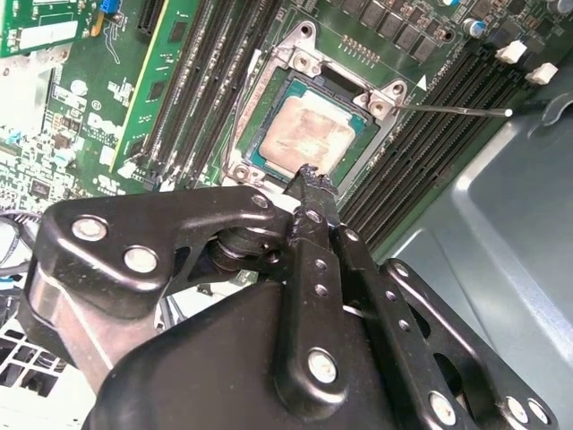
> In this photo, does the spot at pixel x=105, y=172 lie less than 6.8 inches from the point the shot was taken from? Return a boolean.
false
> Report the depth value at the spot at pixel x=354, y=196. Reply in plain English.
Along the camera's viewing axis, the spot at pixel x=354, y=196 is 8.6 inches out.
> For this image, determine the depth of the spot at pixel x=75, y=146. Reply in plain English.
In this image, the depth of the spot at pixel x=75, y=146 is roughly 8.2 inches.
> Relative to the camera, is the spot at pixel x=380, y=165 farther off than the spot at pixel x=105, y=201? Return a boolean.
true
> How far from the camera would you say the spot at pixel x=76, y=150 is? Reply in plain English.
By my estimate, the spot at pixel x=76, y=150 is 8.3 inches from the camera.
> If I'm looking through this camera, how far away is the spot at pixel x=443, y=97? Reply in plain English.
Seen from the camera, the spot at pixel x=443, y=97 lies at a depth of 7.4 inches.
